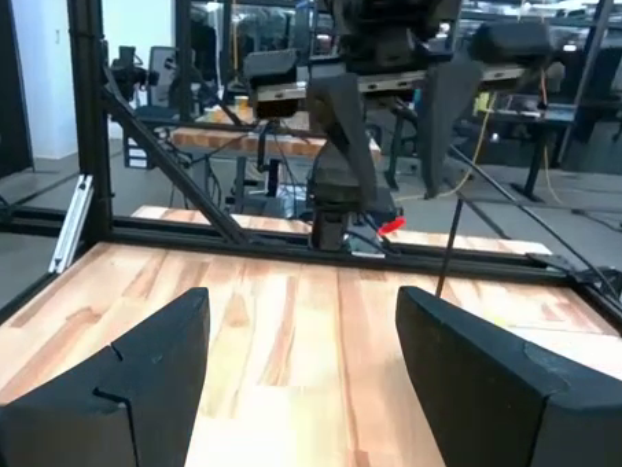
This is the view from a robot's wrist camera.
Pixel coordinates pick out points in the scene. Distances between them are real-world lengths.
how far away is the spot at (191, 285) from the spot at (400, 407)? About 12.4 inches apart.
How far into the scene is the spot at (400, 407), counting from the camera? Roughly 16.4 inches from the viewpoint.
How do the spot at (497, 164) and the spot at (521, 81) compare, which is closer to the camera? The spot at (521, 81) is in front.
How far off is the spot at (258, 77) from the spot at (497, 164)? That's roughly 177.9 inches.
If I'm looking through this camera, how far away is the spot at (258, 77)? It's roughly 10.7 inches from the lens.
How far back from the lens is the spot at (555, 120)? Around 161.4 inches.
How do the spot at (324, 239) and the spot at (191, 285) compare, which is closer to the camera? Looks like the spot at (191, 285).
